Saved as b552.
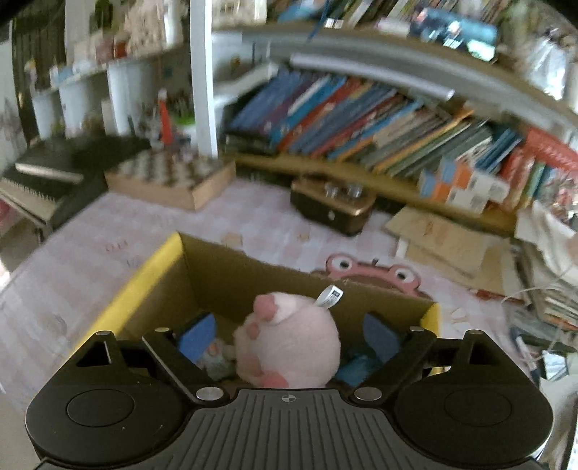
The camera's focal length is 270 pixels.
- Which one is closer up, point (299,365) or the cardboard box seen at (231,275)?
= point (299,365)
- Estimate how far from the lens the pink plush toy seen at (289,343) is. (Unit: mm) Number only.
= 181
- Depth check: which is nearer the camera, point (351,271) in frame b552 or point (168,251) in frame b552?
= point (168,251) in frame b552
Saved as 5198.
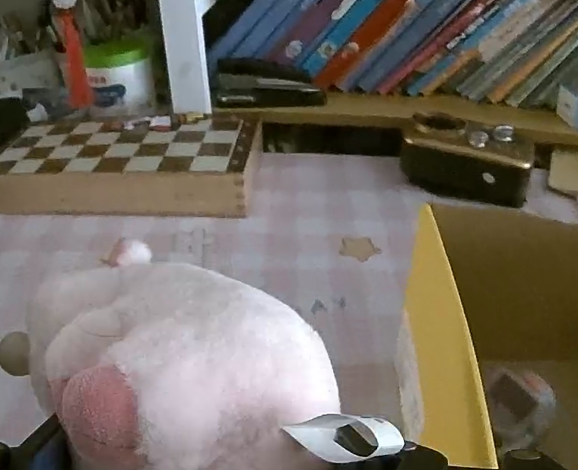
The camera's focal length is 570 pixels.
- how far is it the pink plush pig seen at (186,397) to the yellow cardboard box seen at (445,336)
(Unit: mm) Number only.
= 177
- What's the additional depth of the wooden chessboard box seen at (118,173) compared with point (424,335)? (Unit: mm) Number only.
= 210
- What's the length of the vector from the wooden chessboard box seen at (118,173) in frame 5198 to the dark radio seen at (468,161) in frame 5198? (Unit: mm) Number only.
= 326
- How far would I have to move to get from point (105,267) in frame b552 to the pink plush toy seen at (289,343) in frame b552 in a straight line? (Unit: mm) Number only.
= 330
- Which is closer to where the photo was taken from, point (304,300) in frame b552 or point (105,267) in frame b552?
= point (304,300) in frame b552
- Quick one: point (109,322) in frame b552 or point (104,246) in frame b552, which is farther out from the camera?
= point (104,246) in frame b552
